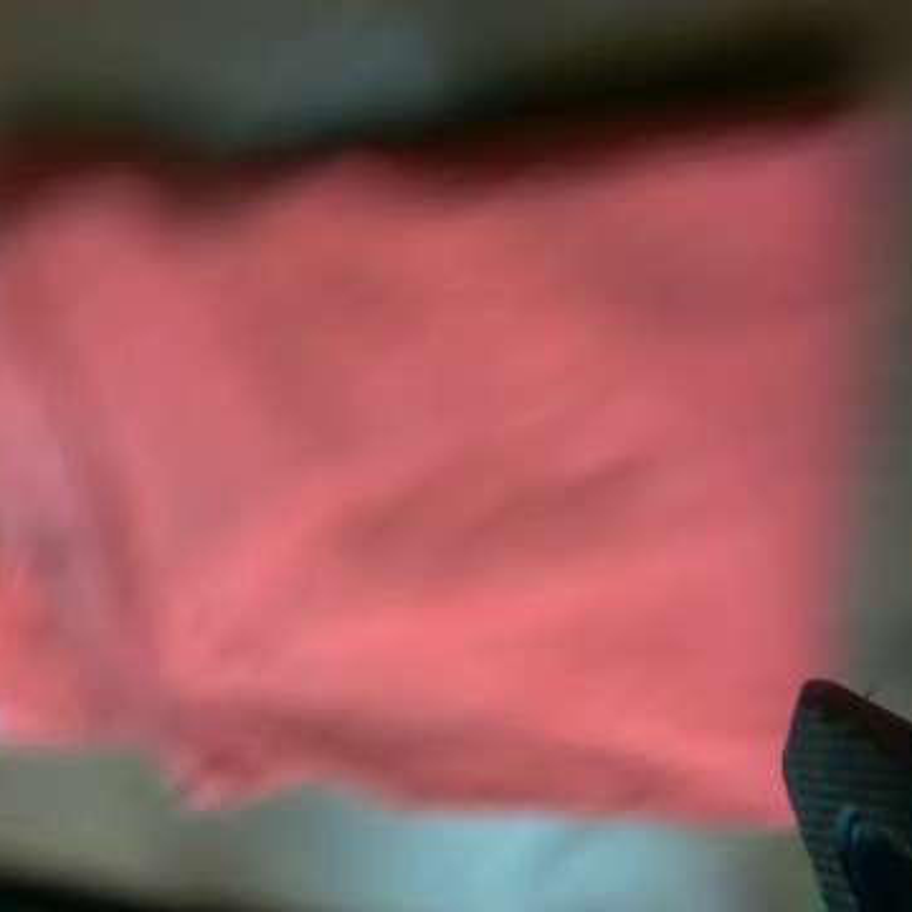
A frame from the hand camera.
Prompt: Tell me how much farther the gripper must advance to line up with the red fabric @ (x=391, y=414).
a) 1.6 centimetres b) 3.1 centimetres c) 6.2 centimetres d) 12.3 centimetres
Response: d

